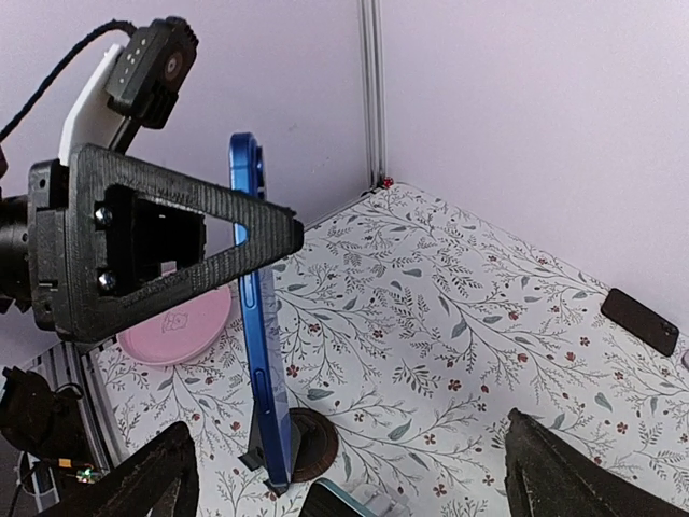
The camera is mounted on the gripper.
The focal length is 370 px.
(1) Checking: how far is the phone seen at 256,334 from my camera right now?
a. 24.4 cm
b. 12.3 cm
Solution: b
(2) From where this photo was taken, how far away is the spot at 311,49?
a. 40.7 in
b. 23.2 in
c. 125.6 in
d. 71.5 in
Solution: b
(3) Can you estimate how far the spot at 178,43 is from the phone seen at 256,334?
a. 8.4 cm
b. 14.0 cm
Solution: b
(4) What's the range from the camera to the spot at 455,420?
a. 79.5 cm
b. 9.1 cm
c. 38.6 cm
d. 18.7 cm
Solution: c
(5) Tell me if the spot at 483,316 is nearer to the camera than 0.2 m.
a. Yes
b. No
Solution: b
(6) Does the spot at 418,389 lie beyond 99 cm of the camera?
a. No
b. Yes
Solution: a
